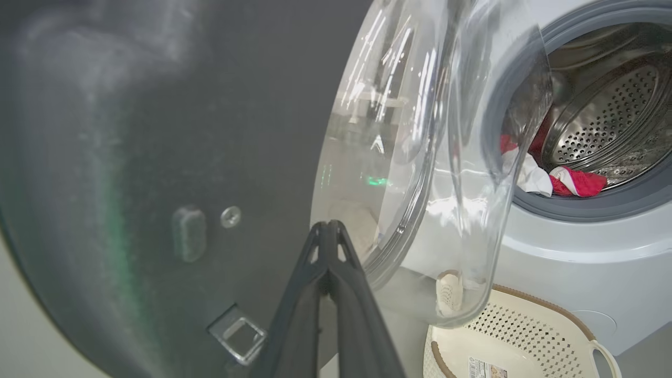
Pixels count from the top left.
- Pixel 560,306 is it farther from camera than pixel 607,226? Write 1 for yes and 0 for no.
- 1
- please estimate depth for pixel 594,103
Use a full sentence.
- Relative to the camera, pixel 594,103 sits at a depth of 22.5 inches.
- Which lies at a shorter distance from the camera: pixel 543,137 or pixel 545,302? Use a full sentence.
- The nearer to the camera, of pixel 543,137 and pixel 545,302, is pixel 545,302.
